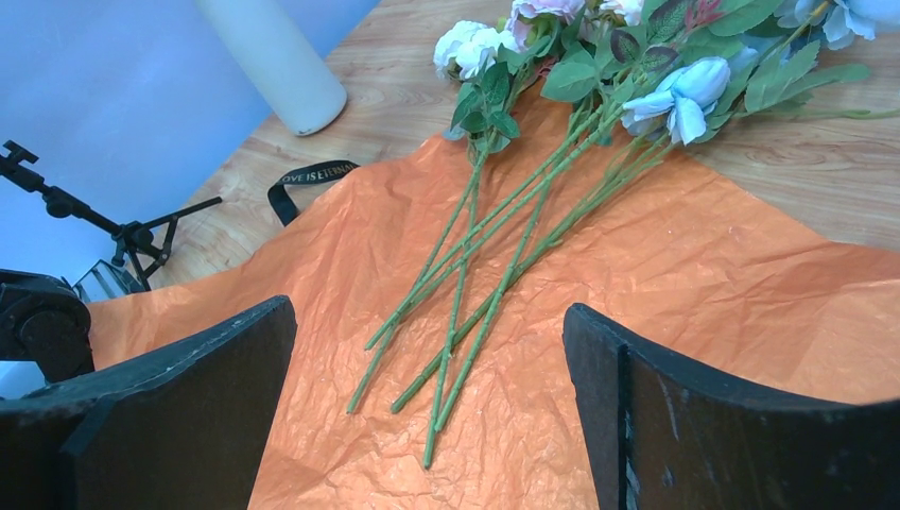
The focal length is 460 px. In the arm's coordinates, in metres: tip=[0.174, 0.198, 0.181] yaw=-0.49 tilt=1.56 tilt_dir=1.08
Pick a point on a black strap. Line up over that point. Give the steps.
Black strap: pixel (323, 172)
Where the gripper would land: (550, 445)
Gap right in the image ≈ -0.227 m
Gap up in the image ≈ 0.341 m
Image right, in the arm's axes = (cos(yaw), sin(yaw)) = (cos(-0.49), sin(-0.49)) = (0.882, -0.471)
Image up, in the arm's axes = (-sin(yaw), cos(yaw)) = (0.471, 0.882)
Move = gap right × image right + gap up × image up = -0.227 × (0.882, -0.471) + 0.341 × (0.471, 0.882) = (-0.040, 0.408) m
Target = tip + move = (0.174, 0.198) + (-0.040, 0.408) = (0.134, 0.606) m
Distance to move = √((-0.040)² + 0.408²) = 0.410 m
Lined up already (within 0.02 m)? 0.410 ≥ 0.02, so no
